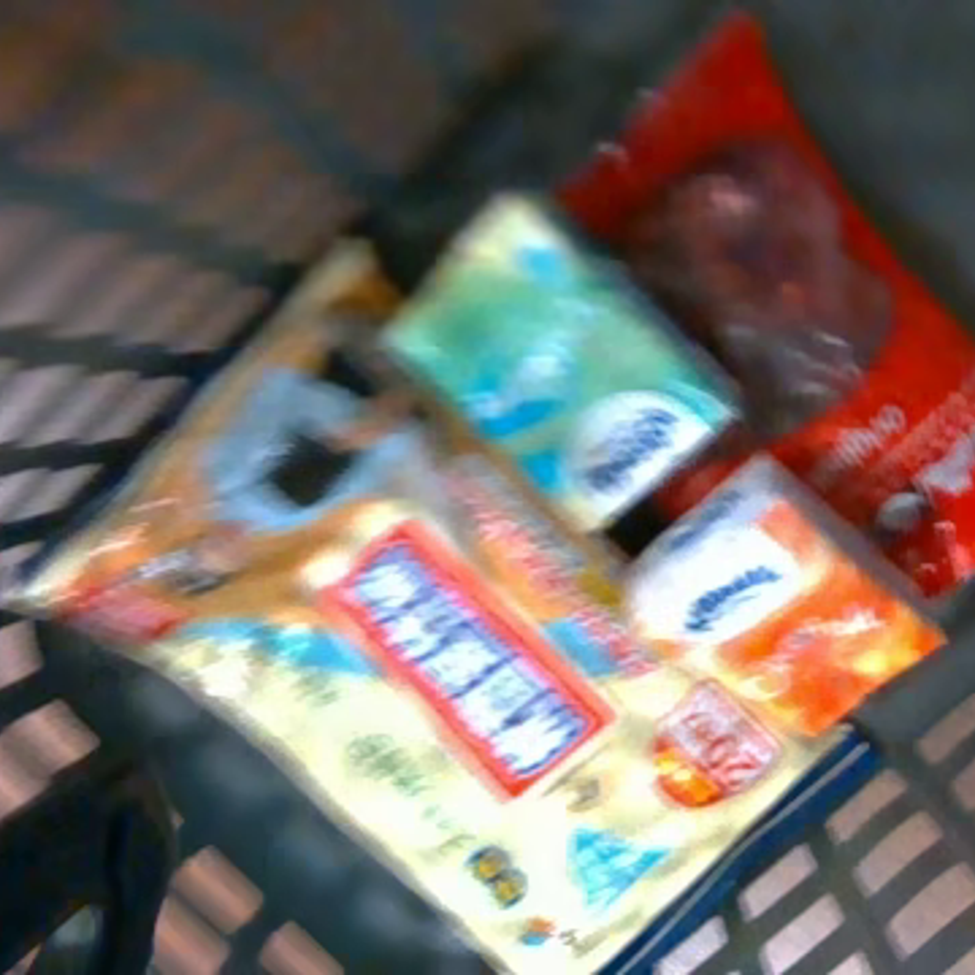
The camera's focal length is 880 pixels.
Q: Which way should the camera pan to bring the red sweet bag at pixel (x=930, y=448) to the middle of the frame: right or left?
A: right
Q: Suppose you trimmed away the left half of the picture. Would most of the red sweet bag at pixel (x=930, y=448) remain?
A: yes
